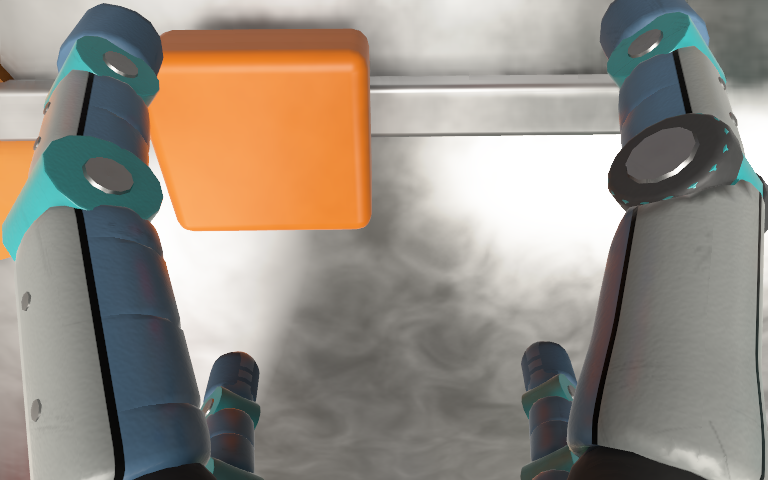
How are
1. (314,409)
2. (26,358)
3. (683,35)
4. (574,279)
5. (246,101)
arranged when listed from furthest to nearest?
(314,409) > (574,279) > (246,101) > (683,35) > (26,358)

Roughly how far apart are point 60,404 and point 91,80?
0.050m

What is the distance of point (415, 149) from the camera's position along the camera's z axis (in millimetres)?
287

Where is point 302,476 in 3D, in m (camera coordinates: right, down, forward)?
(-0.093, 0.269, 0.528)

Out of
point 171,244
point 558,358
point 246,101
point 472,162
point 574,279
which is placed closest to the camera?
point 558,358

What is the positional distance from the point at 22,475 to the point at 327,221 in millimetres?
539

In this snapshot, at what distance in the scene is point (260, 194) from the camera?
0.224 metres

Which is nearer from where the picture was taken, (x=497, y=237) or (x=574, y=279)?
(x=497, y=237)

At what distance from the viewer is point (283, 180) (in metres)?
0.219

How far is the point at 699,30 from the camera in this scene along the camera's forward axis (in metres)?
0.080

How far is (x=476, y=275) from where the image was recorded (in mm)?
350

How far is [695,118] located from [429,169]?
0.238m

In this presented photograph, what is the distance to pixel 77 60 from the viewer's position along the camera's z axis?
0.073 m

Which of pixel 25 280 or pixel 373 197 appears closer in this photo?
pixel 25 280

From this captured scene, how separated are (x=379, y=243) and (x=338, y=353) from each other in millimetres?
124

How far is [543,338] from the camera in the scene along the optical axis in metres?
0.395

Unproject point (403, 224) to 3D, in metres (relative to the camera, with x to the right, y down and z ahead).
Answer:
(0.013, -0.011, 0.321)

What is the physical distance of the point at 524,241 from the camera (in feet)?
1.089

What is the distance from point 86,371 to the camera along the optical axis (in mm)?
45

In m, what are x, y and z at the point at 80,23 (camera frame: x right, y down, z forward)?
(-0.054, -0.039, 0.083)

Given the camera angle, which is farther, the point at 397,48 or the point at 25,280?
the point at 397,48

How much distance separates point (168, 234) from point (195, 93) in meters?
0.158

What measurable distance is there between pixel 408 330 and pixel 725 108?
0.336 metres
